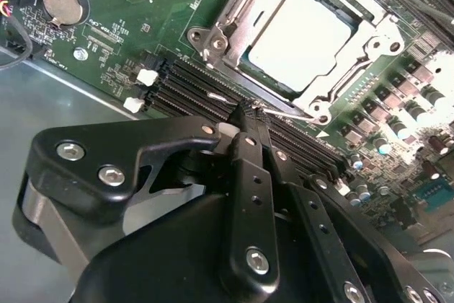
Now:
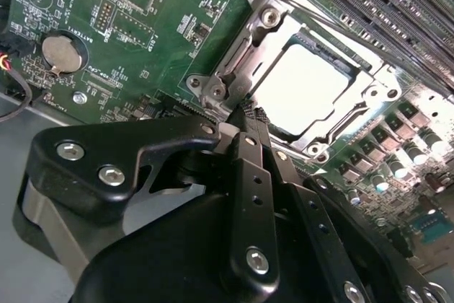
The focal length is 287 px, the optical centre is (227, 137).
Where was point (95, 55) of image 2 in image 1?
[96, 8]
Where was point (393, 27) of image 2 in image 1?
out of view
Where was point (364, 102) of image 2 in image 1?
[366, 56]
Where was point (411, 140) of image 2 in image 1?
[414, 99]
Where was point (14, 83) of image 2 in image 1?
[14, 36]
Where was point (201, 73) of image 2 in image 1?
[202, 26]
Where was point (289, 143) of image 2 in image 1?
[291, 102]
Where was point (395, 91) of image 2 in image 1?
[398, 44]
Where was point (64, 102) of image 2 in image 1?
[65, 59]
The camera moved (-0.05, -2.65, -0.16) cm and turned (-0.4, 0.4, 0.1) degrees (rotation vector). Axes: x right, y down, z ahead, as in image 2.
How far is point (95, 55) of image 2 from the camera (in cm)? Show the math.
Same point in image 1: (96, 8)
Lens distortion: small
Corrected for the turn = (96, 8) rotated by (0.4, -0.4, -0.1) degrees = (93, 5)
Shift in y = 5 - 55 = -50 px
Pixels from centre = 5 - 137 = -132 px
Depth = (focal length * move down - pixels from centre * move ahead) / shift = (287 * (-2.65) - (-132) * (-0.16)) / (-50) = (-760.55 - 21.12) / (-50) = -781.67 / (-50) = 15.6 cm
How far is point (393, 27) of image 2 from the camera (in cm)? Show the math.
Same point in image 1: out of view, so can't triangulate
Depth by eye ~ 13.6 cm
